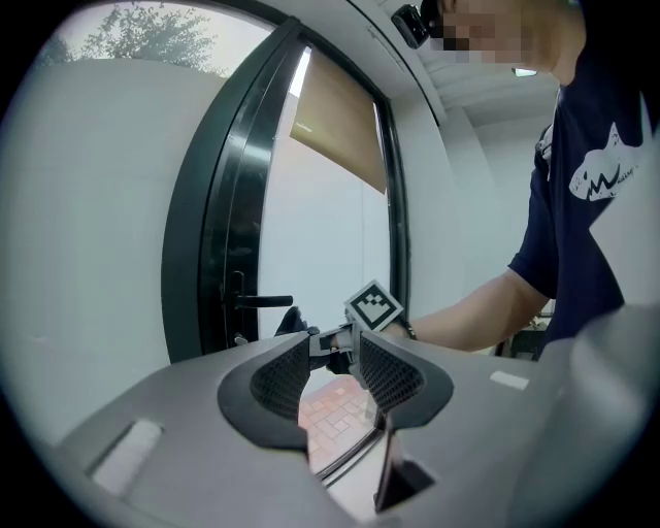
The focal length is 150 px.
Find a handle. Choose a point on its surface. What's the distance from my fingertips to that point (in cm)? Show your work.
Where the fingertips would meet: at (342, 333), depth ≈ 11.0 cm
Handle: at (264, 301), depth ≈ 29.3 cm
Ahead = object depth - fingertip depth = 29.3 - 11.0 = 18.3 cm
Right of the fingertips ≈ -14.3 cm
Down from the fingertips ≈ 2.7 cm
Total distance = √(ahead² + right² + down²) = √(18.3² + (-14.3)² + 2.7²) = 23.4 cm
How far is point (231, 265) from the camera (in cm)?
27.8
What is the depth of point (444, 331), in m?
0.200
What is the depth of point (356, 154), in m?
0.607
